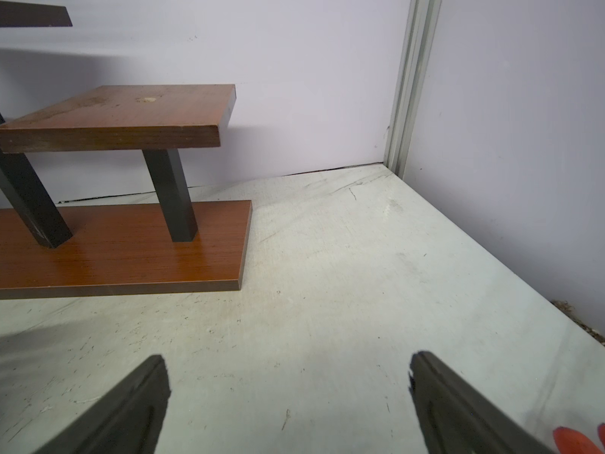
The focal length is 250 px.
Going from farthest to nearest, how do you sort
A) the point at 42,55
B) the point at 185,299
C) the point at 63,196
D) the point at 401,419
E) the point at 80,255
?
the point at 63,196, the point at 42,55, the point at 80,255, the point at 185,299, the point at 401,419

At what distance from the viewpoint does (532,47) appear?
0.282 meters

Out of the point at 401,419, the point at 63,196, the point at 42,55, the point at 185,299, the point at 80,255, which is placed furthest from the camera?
the point at 63,196

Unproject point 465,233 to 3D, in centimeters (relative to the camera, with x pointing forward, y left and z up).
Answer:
(35.5, -21.7, -0.8)

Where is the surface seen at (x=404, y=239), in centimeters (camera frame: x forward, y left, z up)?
(34.4, -13.2, -1.5)

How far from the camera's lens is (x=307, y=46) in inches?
15.70

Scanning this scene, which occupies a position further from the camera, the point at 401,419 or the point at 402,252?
the point at 402,252

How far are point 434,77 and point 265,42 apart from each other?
268mm

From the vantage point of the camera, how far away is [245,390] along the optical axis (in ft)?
0.635

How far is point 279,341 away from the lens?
0.740 ft

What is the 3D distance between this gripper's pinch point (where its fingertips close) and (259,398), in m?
0.120

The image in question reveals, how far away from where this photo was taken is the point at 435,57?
402 mm

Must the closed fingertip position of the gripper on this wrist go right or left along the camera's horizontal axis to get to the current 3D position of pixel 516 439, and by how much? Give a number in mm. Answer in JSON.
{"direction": "right", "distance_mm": 50}

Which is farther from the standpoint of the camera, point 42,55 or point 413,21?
point 413,21

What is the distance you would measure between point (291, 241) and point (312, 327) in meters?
0.122

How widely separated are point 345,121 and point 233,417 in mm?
449

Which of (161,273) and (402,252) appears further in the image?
(402,252)

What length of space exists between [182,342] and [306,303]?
118 mm

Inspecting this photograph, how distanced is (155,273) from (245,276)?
0.313 feet

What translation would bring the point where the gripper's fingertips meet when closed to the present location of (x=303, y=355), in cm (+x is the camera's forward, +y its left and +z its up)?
(12.1, -0.5, -5.1)

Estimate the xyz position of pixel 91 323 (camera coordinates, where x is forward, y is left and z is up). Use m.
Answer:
(0.232, 0.202, -0.086)

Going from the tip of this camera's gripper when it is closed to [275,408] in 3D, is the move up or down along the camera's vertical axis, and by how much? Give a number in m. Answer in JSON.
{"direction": "down", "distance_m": 0.073}

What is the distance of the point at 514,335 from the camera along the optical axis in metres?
0.237

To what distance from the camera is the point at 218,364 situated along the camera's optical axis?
0.207 meters

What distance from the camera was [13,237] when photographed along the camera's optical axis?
0.307 m

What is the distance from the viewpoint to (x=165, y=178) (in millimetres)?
256

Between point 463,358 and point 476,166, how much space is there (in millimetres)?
245
